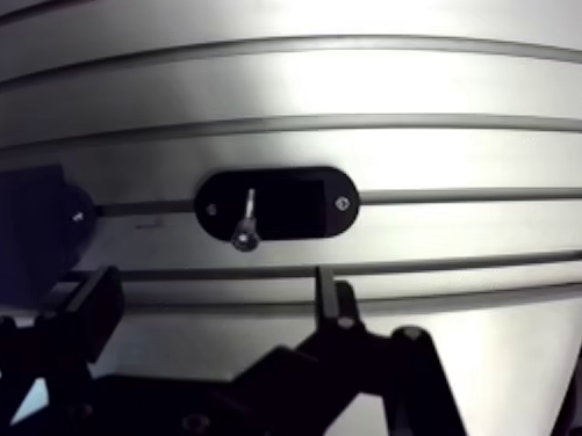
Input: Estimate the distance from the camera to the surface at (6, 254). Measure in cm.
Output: 22.9 centimeters
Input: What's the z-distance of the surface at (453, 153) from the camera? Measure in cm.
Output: 27.4 centimeters
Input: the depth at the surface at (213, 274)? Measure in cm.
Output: 31.1 centimeters
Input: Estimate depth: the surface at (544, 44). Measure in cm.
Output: 24.7 centimeters
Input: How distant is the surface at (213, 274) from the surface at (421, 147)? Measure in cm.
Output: 16.6 centimeters
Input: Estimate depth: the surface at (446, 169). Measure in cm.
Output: 27.7 centimeters
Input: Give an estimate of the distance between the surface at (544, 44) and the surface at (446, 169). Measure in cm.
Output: 11.4 centimeters
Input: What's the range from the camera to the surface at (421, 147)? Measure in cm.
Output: 27.3 centimeters
